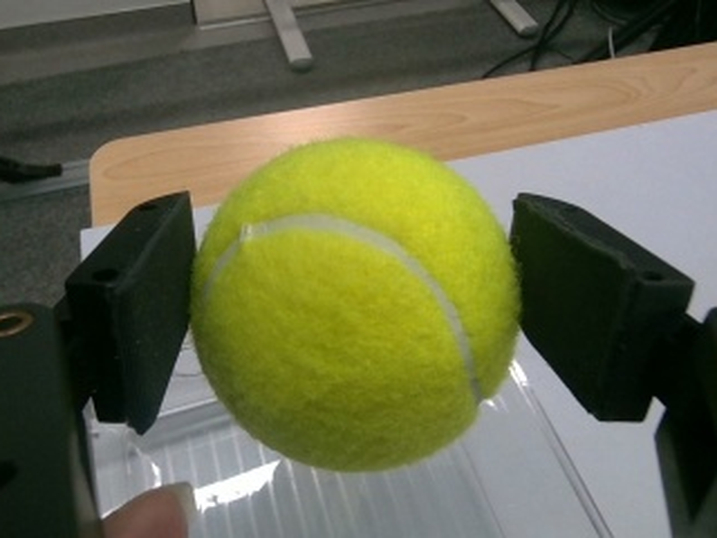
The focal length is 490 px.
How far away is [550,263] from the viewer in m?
0.095

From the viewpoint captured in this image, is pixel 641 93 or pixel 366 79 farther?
pixel 366 79

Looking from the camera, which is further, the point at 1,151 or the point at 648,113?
the point at 1,151

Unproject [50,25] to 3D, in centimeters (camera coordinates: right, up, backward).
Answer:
(-100.3, 79.3, -149.8)

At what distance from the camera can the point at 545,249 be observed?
0.315ft

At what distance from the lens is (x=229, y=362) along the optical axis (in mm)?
77

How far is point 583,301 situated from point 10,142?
152.5cm

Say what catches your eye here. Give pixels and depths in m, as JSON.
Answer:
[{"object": "yellow tennis ball", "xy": [355, 301], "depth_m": 0.070}]

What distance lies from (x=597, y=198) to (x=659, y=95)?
186mm

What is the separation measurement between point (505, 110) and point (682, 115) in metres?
0.155

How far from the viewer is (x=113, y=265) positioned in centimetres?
7.4

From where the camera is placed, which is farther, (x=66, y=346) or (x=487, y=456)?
(x=487, y=456)

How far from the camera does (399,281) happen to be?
0.071 meters

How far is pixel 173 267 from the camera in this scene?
90mm

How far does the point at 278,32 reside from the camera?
5.064 ft

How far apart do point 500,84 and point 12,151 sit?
1.289 m

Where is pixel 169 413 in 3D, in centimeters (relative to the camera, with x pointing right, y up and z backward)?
(-8.9, -6.8, -22.2)

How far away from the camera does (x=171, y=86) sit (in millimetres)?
1395
